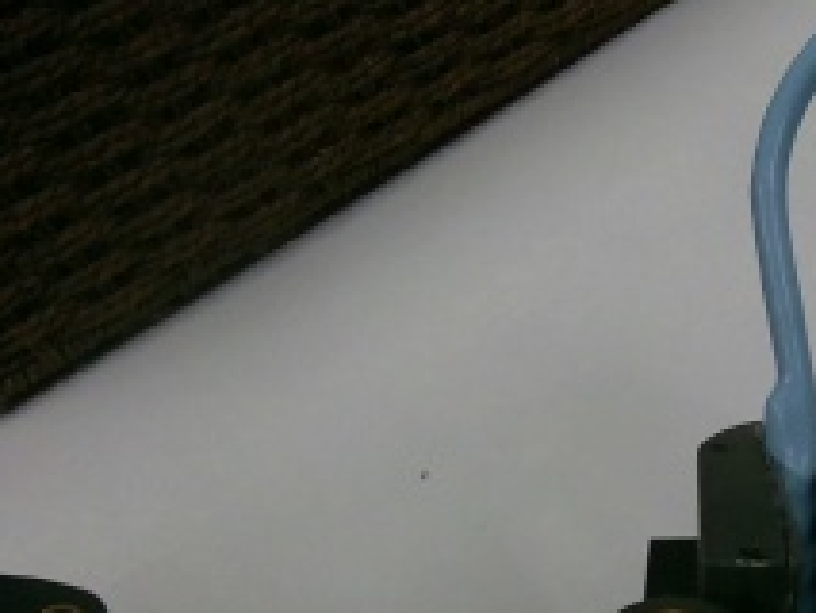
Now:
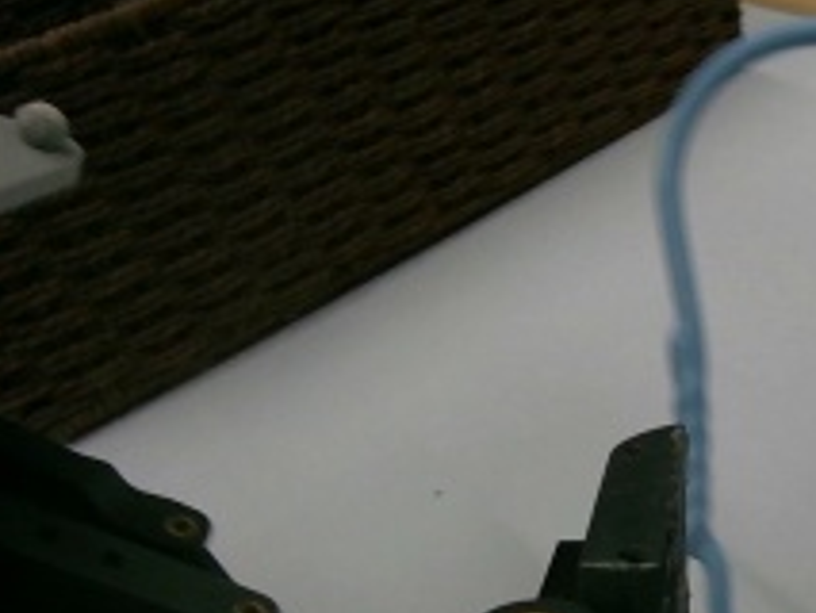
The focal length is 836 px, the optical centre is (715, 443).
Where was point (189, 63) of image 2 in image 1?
out of view
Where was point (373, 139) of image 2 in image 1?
[337, 22]
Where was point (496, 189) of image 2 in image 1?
[497, 84]
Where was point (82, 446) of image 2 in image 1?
[20, 415]
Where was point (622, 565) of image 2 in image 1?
on the gripper
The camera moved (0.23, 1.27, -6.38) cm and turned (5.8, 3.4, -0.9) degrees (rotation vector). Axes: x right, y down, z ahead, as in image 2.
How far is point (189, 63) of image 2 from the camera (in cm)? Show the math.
Match in image 1: out of view, so can't triangulate
Depth ≈ 28.3 cm
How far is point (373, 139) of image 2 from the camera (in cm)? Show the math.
Match in image 1: (337, 22)
Lens distortion: small
Corrected for the turn = (337, 22) rotated by (-5.8, -3.4, 0.9) degrees = (300, 107)
Shift in x = 300 - 373 = -73 px
Pixels from centre = 300 - 715 = -415 px
Depth = (focal length × move right - pixels from centre × move ahead) / shift = (836 × 0.23 - (-415) × (-6.38)) / (-73) = (192.28 - 2647.7) / (-73) = -2455.42 / (-73) = 33.6 cm
